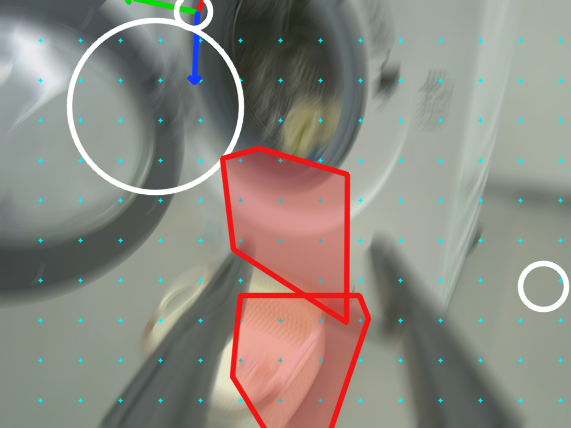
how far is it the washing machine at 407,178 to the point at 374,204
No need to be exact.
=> 0.06 m
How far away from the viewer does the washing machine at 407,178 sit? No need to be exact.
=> 0.35 m
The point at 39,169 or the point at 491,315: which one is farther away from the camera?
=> the point at 491,315
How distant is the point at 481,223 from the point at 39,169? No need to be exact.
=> 0.97 m
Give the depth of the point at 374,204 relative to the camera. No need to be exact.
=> 0.40 m
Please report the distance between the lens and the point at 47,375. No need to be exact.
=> 0.62 m
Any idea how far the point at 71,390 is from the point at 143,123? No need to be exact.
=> 0.53 m
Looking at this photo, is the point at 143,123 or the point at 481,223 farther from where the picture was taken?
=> the point at 481,223
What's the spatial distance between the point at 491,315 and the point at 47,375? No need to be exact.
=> 0.91 m
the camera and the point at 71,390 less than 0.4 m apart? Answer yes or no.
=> no
